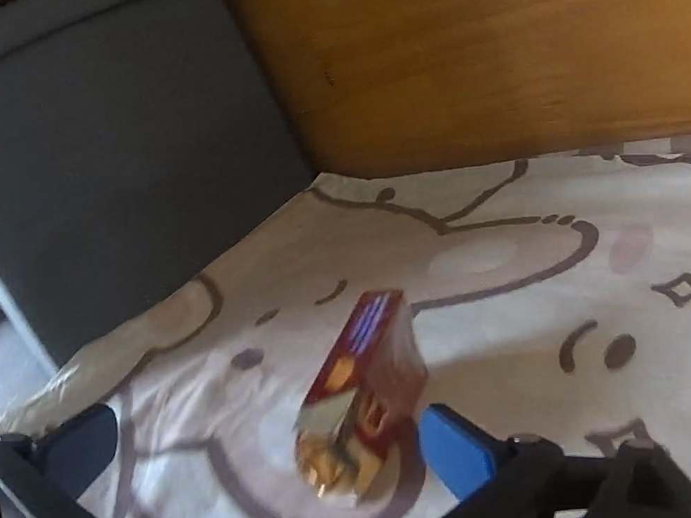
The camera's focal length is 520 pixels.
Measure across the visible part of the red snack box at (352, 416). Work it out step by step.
Actual size ≈ 9.2 cm
Endpoints: (314, 487), (411, 312)
Size in pixels = √((411 - 314)² + (487 - 312)²) = 200 px
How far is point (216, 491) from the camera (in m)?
0.251
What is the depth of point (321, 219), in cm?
53.7
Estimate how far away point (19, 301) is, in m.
0.419
